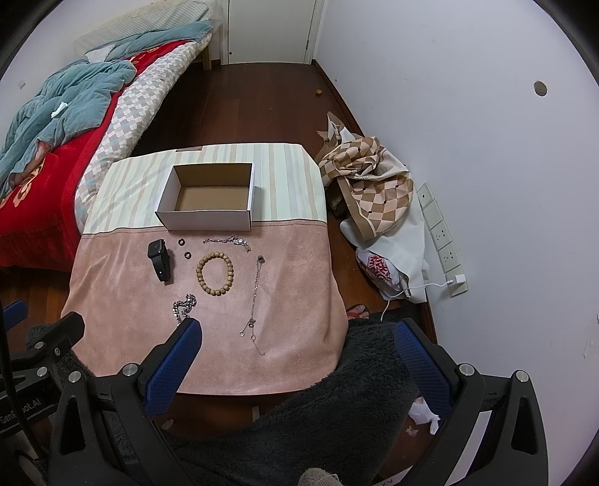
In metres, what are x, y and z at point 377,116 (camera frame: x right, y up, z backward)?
(0.420, 0.732, -1.015)

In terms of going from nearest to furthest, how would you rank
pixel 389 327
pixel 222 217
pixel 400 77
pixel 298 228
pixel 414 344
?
pixel 414 344 < pixel 389 327 < pixel 222 217 < pixel 298 228 < pixel 400 77

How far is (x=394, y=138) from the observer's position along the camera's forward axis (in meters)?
0.915

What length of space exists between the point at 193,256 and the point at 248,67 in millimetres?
2219

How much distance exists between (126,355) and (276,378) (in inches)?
10.99

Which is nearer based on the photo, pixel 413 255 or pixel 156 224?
pixel 156 224

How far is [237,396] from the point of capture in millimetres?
316

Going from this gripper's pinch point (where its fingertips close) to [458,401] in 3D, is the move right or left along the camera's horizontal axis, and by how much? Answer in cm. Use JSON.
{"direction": "right", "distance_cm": 4.9}

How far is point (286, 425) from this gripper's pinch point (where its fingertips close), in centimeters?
24.5

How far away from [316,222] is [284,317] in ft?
0.661

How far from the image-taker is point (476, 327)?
0.559 metres

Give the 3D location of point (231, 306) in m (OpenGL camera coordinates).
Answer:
(-0.112, -0.090, -0.376)

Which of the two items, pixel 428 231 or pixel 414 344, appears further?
pixel 428 231

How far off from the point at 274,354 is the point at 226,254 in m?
0.198

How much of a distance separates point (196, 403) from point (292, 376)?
1.866ft

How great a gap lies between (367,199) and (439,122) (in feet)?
1.386

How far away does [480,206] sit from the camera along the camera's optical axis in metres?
0.530

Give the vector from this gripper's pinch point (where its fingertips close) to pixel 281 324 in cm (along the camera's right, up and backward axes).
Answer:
(-2.8, -8.3, -24.6)

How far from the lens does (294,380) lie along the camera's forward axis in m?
0.337

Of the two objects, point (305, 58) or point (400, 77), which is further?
point (305, 58)

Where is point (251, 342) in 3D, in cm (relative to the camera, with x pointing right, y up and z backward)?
(-7.6, -14.6, -35.6)

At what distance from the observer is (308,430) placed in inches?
9.69

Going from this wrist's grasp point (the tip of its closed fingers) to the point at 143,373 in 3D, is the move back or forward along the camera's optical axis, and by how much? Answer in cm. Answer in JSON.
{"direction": "back", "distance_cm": 6.8}

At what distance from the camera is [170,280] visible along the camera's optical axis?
375mm

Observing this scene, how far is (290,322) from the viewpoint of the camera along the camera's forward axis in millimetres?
379

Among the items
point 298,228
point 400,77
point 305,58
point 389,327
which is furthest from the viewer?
point 305,58

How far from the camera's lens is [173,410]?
606 mm
